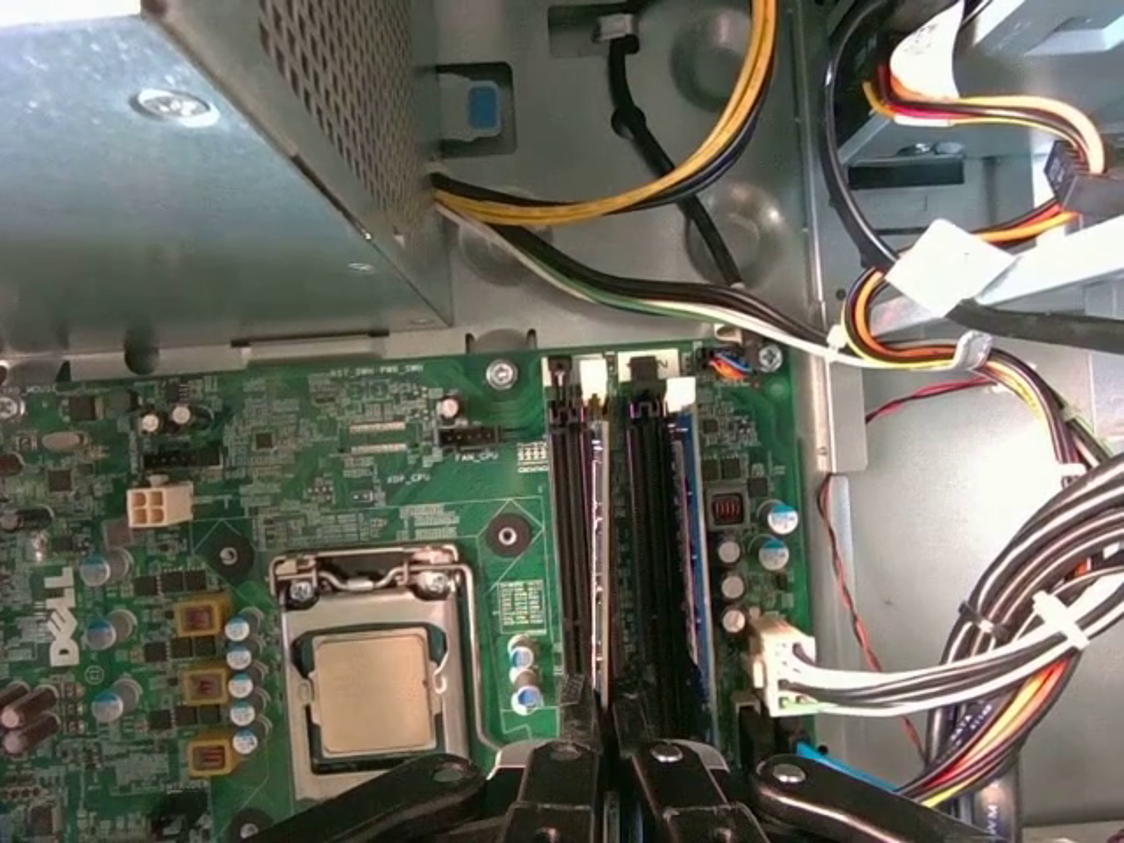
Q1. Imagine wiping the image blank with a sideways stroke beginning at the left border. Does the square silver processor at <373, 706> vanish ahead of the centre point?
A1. yes

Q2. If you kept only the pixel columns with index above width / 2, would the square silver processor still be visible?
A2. no

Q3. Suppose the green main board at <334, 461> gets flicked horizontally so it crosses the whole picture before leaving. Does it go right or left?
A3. right

